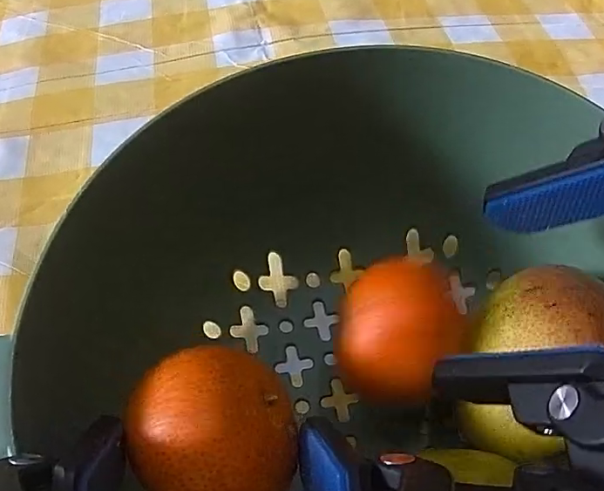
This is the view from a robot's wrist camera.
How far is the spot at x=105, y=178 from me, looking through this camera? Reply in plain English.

Relative to the camera, the spot at x=105, y=178 sits at a depth of 17.3 centimetres.

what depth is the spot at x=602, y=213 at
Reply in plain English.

From the viewpoint of this photo, the spot at x=602, y=213 is 15.3 centimetres away.

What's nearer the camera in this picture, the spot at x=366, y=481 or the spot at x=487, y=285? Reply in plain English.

Weighing the spot at x=366, y=481 against the spot at x=487, y=285 for camera distance, the nearer is the spot at x=366, y=481.

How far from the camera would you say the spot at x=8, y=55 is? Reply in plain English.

The depth at the spot at x=8, y=55 is 33.4 centimetres.

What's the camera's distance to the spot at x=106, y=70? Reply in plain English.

The spot at x=106, y=70 is at a depth of 32.3 centimetres.

